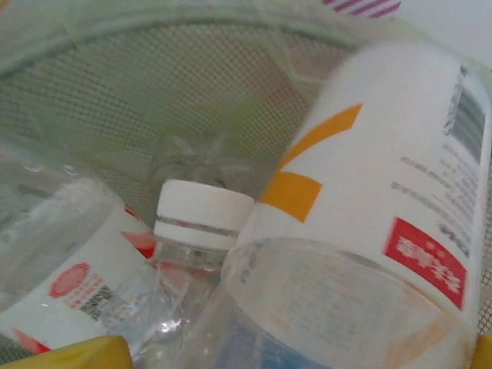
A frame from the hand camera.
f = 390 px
1. In standard pixel coordinates, does the white-capped bottle located at (200,214) have a smaller x-coordinate than the white-labelled bottle located at (382,199)?
yes
2. Which way should the camera pan to bring the white-labelled bottle located at (382,199) to the centre of the view, left or right?
right
